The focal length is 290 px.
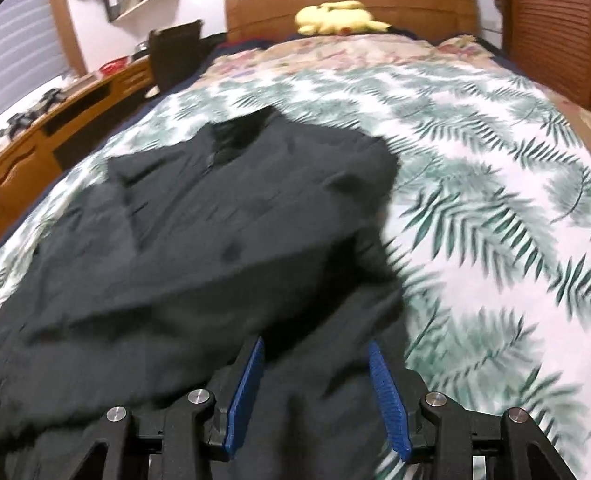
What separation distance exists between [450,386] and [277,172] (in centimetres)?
26.8

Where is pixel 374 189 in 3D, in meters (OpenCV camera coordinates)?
(0.065, -0.043, 0.232)

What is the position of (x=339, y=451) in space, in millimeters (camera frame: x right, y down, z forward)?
(20, 103, 112)

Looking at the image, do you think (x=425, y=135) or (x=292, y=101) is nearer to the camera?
(x=425, y=135)

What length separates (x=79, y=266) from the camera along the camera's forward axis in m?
0.27

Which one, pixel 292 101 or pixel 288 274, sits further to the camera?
pixel 292 101

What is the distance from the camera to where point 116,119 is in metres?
1.34

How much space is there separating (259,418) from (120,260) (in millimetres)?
237

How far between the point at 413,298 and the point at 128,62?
225.0cm

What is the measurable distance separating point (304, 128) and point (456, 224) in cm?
24.6

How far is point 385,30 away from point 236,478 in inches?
63.17

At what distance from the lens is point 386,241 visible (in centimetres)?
22.7

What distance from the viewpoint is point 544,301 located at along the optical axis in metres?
0.15

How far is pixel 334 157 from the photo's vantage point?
0.30 metres

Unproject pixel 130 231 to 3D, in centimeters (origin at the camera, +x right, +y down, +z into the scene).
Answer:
(-19.4, -1.4, 29.9)

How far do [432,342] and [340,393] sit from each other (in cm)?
7.0

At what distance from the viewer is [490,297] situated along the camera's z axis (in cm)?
17.0

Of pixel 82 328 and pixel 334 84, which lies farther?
pixel 334 84

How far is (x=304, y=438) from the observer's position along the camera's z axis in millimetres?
119

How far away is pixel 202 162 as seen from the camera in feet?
1.29

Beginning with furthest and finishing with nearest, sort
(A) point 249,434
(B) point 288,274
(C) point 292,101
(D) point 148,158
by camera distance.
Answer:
(C) point 292,101 > (D) point 148,158 > (B) point 288,274 > (A) point 249,434

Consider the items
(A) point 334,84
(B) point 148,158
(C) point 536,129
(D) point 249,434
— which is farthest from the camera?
(A) point 334,84

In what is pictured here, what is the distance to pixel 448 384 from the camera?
5.40 inches
